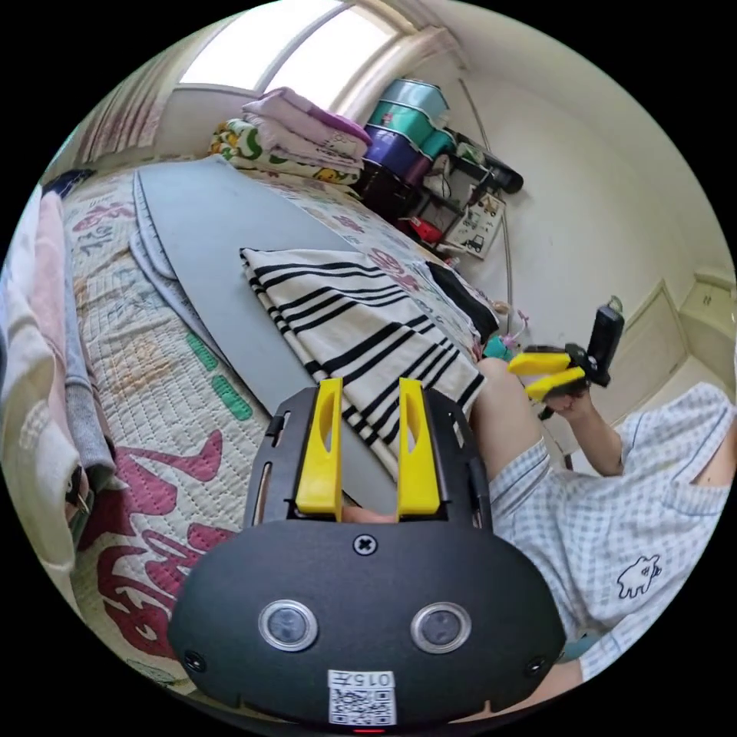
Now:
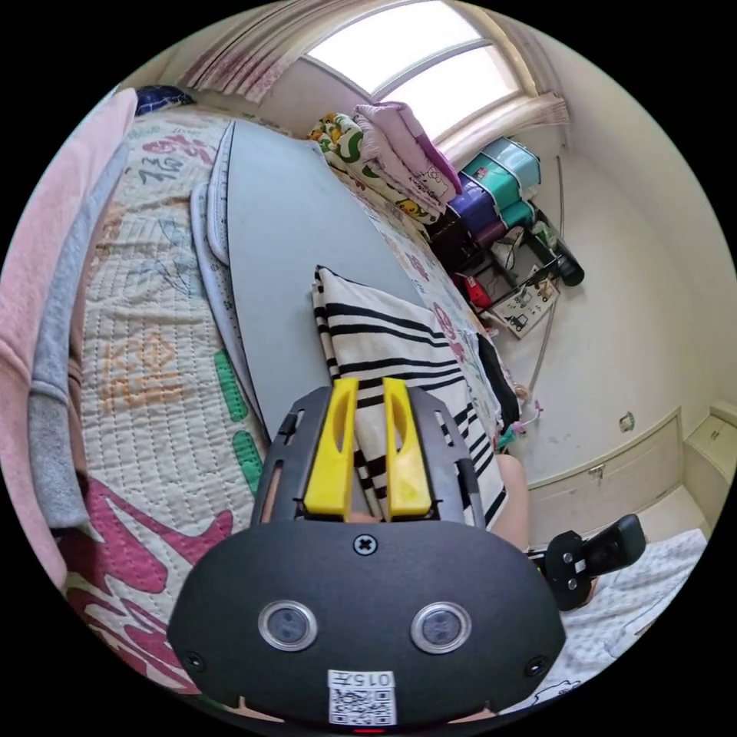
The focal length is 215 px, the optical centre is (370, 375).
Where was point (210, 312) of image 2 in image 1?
[174, 312]
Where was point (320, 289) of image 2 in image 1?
[248, 265]
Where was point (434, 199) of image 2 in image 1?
[348, 158]
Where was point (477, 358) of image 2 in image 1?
[434, 283]
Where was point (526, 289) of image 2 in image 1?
[471, 210]
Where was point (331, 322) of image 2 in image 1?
[262, 282]
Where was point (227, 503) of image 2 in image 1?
[215, 424]
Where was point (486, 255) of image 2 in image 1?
[421, 192]
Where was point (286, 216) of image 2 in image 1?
[209, 227]
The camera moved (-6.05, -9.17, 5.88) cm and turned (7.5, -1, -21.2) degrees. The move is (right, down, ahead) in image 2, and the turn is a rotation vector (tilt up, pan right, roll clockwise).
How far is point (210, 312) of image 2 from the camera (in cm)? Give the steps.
Same point in image 1: (174, 312)
Lens distortion: too large to triangulate
Estimated depth ~ 20.2 cm
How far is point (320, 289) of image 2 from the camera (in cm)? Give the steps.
Same point in image 1: (248, 265)
Lens distortion: too large to triangulate
Estimated depth ~ 27.4 cm
